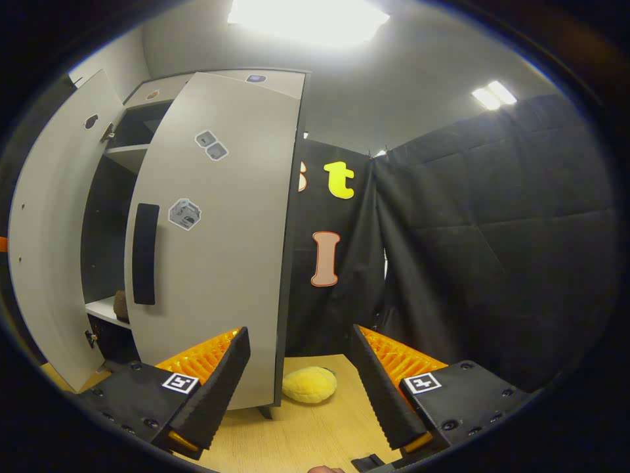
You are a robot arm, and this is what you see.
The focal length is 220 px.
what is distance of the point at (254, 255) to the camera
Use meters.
0.31

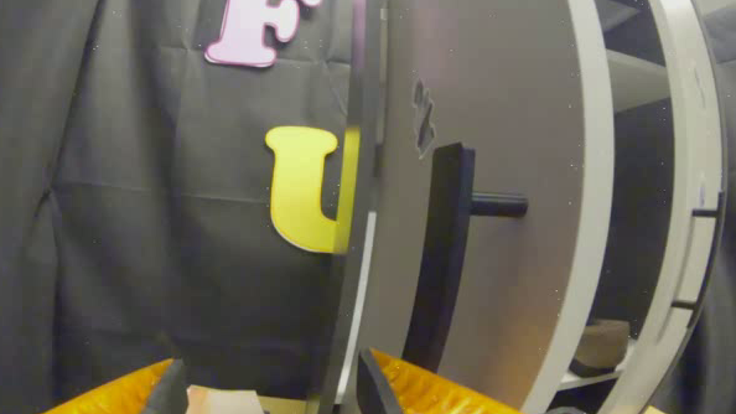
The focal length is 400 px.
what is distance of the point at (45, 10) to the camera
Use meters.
0.58

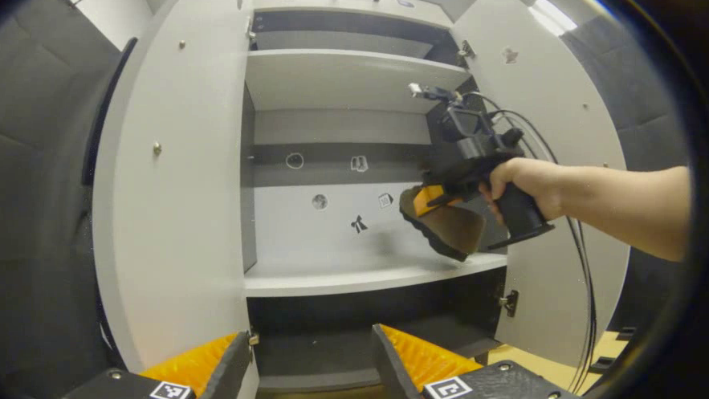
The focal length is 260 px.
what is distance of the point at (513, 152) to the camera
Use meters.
0.27

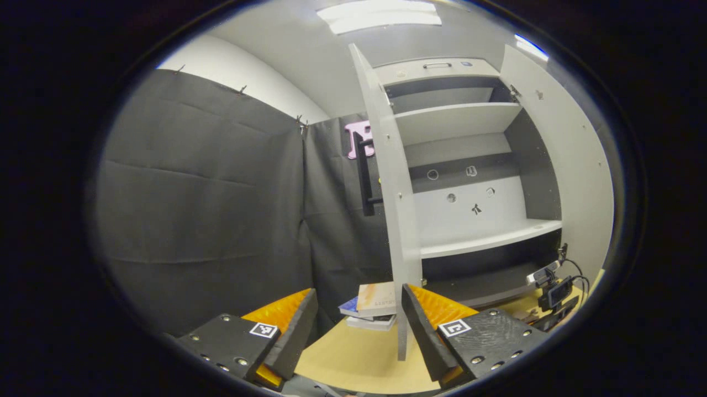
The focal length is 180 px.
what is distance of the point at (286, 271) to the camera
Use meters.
0.85

